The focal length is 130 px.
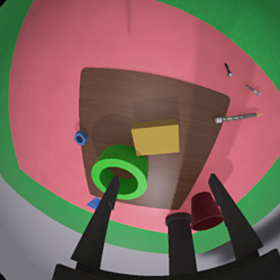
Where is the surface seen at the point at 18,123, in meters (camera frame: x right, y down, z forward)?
(-0.378, -0.051, 0.263)

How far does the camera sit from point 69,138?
257 millimetres

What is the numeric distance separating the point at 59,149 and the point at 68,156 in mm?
30

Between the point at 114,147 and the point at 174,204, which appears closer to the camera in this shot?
the point at 114,147

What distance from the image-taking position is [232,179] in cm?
25.6

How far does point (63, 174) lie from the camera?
320 mm

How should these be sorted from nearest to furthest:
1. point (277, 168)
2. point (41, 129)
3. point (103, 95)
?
point (103, 95) < point (41, 129) < point (277, 168)

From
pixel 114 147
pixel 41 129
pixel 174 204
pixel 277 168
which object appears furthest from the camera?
pixel 277 168

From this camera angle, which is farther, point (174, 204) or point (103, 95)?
point (174, 204)

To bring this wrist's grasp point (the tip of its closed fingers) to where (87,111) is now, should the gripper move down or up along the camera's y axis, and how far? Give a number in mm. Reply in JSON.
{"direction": "up", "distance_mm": 93}

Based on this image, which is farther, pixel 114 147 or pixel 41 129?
pixel 41 129

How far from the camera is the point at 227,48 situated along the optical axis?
0.445 feet

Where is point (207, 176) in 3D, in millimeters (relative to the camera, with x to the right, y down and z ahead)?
(156, 86, 258)

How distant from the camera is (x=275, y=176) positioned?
124.2 centimetres

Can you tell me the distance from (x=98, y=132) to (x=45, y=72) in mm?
185

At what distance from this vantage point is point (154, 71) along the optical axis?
17.8cm

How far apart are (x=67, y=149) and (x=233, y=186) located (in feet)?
1.47

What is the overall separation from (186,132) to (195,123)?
0.077ft

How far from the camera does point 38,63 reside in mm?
183

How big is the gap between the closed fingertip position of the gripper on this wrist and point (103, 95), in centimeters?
17.0

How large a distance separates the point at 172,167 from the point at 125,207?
0.21 metres

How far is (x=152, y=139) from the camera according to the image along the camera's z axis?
0.646 feet

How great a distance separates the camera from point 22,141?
293 mm

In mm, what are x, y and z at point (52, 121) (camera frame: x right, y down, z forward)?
(-202, -42, 243)

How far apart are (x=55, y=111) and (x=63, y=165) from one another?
15.2 centimetres

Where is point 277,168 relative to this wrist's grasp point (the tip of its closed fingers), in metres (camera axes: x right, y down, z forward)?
(2.259, 0.461, 1.048)

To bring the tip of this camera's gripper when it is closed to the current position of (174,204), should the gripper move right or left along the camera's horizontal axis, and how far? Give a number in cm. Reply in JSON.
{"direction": "right", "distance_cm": 6.9}
